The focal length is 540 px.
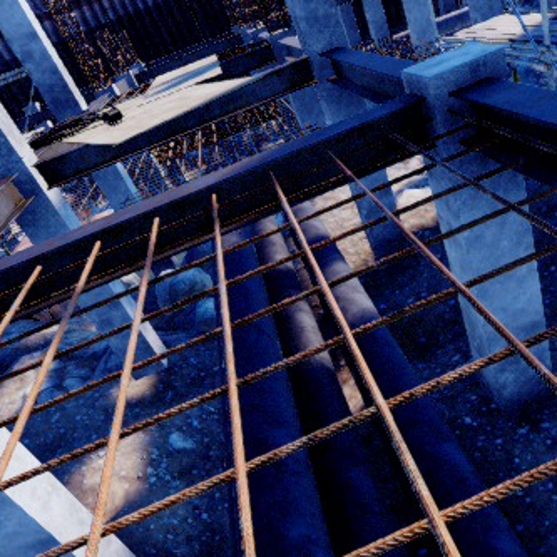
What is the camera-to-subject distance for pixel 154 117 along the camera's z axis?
846cm

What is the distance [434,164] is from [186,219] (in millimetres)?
1858

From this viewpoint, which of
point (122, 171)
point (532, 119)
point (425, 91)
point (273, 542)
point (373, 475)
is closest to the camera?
point (532, 119)

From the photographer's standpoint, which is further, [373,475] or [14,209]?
[14,209]

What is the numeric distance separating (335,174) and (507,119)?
4.55 ft

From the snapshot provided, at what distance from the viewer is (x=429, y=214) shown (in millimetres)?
10434

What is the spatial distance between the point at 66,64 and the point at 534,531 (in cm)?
3233

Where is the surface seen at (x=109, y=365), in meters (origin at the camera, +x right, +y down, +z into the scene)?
(-3.30, 1.83, 11.47)

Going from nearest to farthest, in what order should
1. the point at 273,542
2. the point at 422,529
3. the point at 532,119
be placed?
the point at 422,529
the point at 532,119
the point at 273,542

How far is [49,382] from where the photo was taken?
1159 centimetres

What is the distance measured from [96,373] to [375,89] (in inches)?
317

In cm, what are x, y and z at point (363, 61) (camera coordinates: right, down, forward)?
(104, -247, 642)

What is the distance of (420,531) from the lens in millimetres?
1183

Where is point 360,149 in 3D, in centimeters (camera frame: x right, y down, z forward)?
(64, -94, 408)

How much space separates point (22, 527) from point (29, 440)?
5759 millimetres

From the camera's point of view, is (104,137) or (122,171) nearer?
(104,137)

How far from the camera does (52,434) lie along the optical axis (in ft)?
33.6

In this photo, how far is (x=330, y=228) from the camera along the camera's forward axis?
12.2 metres

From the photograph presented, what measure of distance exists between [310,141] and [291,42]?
8.20 metres

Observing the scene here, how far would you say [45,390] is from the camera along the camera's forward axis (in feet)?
36.9

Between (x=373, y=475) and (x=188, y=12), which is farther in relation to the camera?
(x=188, y=12)

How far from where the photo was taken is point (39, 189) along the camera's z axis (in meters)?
8.84

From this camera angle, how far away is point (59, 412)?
10.7 metres
